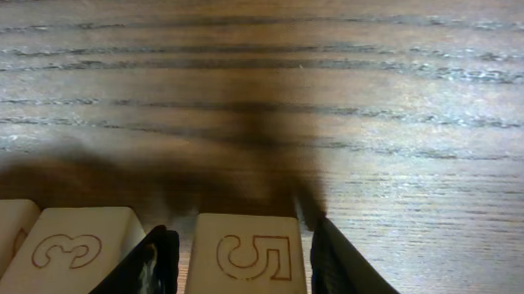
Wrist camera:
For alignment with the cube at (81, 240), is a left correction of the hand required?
Yes

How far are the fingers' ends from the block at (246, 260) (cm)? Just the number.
1.4

